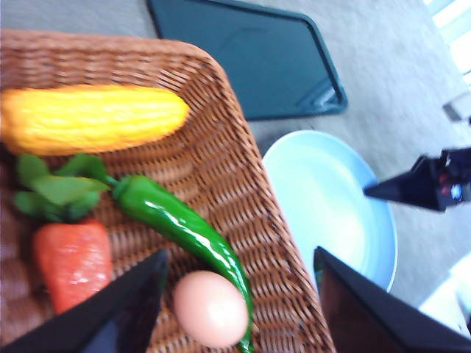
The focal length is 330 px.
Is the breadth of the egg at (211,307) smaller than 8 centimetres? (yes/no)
Yes.
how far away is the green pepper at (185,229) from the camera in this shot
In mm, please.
243 millimetres, roughly.
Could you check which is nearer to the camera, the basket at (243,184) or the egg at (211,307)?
That's the egg.
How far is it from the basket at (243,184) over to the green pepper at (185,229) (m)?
Estimated: 0.063 metres.
